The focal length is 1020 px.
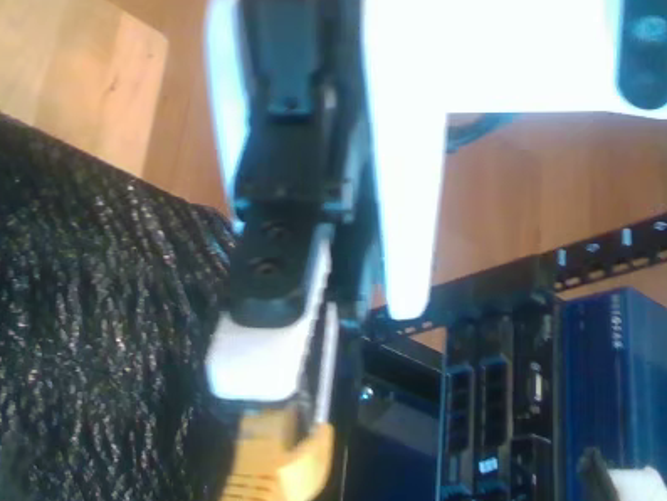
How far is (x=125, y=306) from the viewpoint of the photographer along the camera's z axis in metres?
0.594

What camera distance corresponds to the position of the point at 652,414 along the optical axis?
0.550 m

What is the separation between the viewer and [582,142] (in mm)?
2763

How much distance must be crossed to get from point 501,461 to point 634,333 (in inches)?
3.98

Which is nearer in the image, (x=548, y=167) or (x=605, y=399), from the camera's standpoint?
(x=605, y=399)

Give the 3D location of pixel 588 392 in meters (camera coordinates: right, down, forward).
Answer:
(0.138, 0.077, 0.561)

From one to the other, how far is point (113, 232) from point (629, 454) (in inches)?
12.18

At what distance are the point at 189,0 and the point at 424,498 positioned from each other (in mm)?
1363

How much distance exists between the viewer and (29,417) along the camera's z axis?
1.780ft

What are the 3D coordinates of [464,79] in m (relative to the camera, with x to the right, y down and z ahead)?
(0.036, -0.047, 0.284)

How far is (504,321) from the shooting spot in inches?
24.17

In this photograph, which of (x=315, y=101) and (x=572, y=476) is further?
(x=572, y=476)

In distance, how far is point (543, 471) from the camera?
0.553 metres

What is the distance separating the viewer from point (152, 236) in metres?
0.615

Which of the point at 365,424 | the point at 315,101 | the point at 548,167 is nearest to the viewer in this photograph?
the point at 315,101

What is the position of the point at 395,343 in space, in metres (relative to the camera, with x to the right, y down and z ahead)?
(0.046, 0.069, 0.756)

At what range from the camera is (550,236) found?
2.551 metres

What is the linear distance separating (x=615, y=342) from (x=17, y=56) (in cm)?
43.2

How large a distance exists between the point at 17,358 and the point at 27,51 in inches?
9.97

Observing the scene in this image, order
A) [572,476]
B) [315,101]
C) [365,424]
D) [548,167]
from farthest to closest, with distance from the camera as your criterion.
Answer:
[548,167], [365,424], [572,476], [315,101]

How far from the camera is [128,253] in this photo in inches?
23.66

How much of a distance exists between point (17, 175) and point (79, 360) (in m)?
0.108

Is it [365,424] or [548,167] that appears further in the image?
[548,167]
